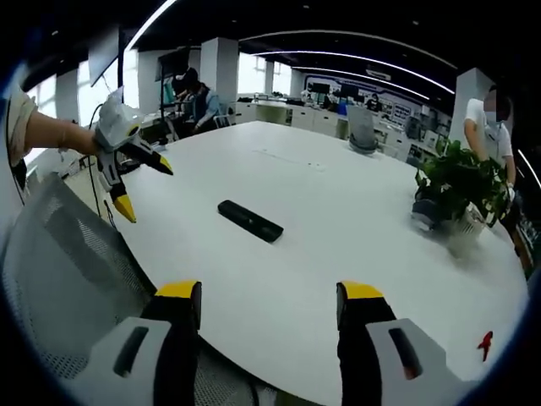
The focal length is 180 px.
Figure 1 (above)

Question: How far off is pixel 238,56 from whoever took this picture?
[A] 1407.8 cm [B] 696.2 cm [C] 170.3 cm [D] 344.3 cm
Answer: D

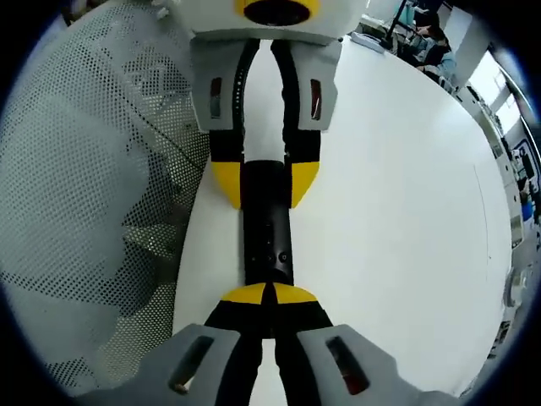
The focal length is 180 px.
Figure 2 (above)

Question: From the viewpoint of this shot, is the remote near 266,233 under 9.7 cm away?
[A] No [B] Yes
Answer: A

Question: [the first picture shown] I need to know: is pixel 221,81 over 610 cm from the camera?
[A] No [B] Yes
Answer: A

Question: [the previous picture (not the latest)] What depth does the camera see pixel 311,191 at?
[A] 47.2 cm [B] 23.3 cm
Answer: A

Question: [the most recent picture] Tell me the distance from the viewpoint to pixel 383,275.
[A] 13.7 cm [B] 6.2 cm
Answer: A

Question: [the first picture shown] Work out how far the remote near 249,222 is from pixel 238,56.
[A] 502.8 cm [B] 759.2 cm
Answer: A

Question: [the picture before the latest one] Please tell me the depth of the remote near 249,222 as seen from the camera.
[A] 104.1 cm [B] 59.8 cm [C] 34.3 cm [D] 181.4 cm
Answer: C

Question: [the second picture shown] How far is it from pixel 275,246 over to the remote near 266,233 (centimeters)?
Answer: 1.2 cm.

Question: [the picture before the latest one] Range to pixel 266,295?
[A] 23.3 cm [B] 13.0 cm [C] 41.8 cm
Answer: A

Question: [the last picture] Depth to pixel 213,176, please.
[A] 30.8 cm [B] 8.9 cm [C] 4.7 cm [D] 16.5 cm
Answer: D

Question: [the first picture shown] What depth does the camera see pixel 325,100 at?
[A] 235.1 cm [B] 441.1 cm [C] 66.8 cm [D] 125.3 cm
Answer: B

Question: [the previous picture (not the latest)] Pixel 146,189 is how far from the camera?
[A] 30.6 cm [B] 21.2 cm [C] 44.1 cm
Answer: C

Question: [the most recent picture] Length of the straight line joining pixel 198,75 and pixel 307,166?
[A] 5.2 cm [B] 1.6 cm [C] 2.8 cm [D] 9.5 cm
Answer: D

